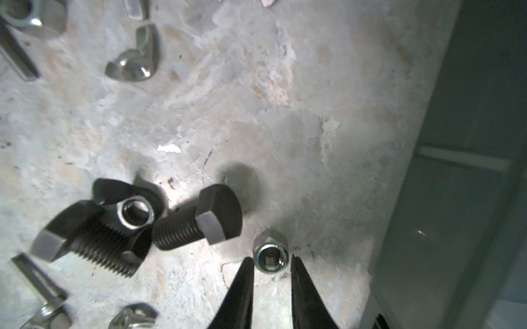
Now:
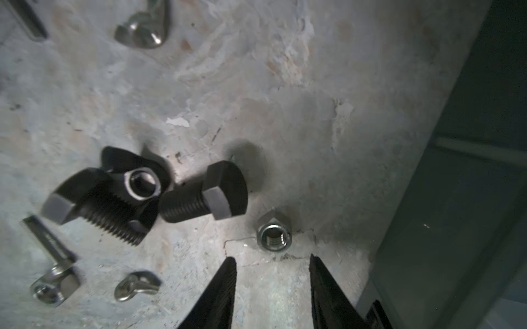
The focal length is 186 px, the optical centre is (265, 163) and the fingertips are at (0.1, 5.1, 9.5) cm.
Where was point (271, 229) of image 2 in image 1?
[268, 249]
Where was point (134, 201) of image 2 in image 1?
[127, 231]
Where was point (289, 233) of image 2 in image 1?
[286, 252]
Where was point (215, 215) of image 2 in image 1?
[209, 240]
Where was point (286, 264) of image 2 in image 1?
[286, 284]
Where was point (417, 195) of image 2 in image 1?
[409, 203]
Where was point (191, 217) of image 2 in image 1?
[186, 243]
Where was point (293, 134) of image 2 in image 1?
[283, 153]
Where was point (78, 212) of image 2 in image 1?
[69, 247]
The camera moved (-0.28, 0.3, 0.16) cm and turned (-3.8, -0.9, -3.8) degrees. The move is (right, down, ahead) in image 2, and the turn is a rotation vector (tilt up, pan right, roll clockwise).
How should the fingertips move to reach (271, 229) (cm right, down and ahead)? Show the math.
Same point in image 1: (268, 249)
Lens distortion: small
With the camera's turn undone = (268, 249) rotated by (3.8, 0.9, 3.8) degrees = (266, 235)
Parallax in y = 235 − 229 = 6 px, too small to triangulate
Estimated depth ≈ 10.3 cm
Right of the camera ≈ 0.4 cm
Down from the camera ≈ 3.5 cm
Offset = (right, down, depth) − fingertips = (0.4, 3.5, 10.3) − (0.1, 5.1, 9.5) = (0.3, -1.6, 0.8) cm
If I closed now, would that point be between the fingertips? maybe
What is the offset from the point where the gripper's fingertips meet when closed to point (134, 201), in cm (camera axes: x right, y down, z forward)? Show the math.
Same point in image 1: (127, 231)
Lens distortion: small
With the camera's turn undone = (127, 231) rotated by (3.8, 0.9, 3.8) degrees = (130, 208)
Parallax in y = 208 − 201 = 7 px, too small to triangulate
Estimated depth ≈ 9.4 cm
Right of the camera = (x − centre x) × depth / focal length = (134 − 265) × 9.4 / 186 = -6.6 cm
Down from the camera = (y − centre y) × depth / focal length = (201 − 163) × 9.4 / 186 = 1.9 cm
Offset = (right, down, depth) − fingertips = (-6.6, 1.9, 9.4) − (0.1, 5.1, 9.5) = (-6.7, -3.2, -0.1) cm
If I closed now, would that point be between the fingertips? no
